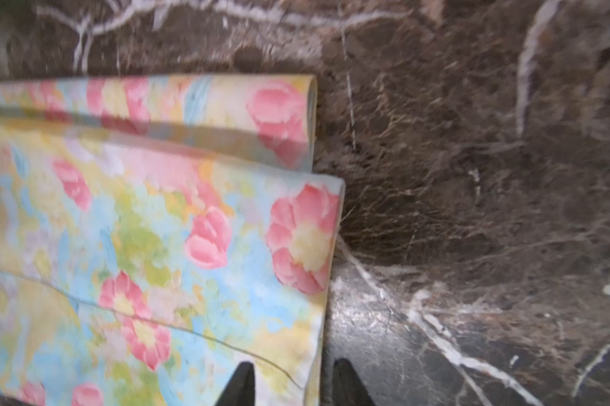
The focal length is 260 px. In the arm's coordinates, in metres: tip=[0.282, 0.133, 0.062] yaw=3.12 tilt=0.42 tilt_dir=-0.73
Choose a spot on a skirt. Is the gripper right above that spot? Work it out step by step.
Skirt: pixel (126, 237)
Going straight down, the gripper lands at: (316, 326)
Gap right in the picture ≈ -0.125 m
Gap up in the picture ≈ 0.030 m
Picture right, in the arm's axes = (cos(yaw), sin(yaw)) = (cos(3.12), sin(3.12)) = (-1.000, 0.022)
Picture up, in the arm's axes = (-sin(yaw), cos(yaw)) = (-0.022, -1.000)
Move = gap right × picture right + gap up × picture up = -0.125 × (-1.000, 0.022) + 0.030 × (-0.022, -1.000) = (0.124, -0.033) m
New position = tip + move = (0.282, 0.133) + (0.124, -0.033) = (0.406, 0.100) m
Distance to move = √(0.124² + (-0.033)²) = 0.128 m
Lined up (within 0.02 m)? 0.128 ≥ 0.02, so no
